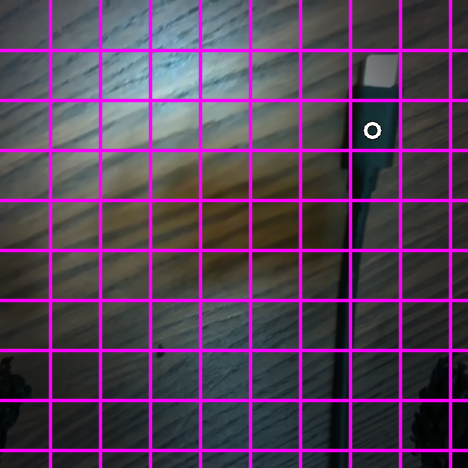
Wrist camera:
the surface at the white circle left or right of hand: right
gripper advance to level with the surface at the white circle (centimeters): 3.5
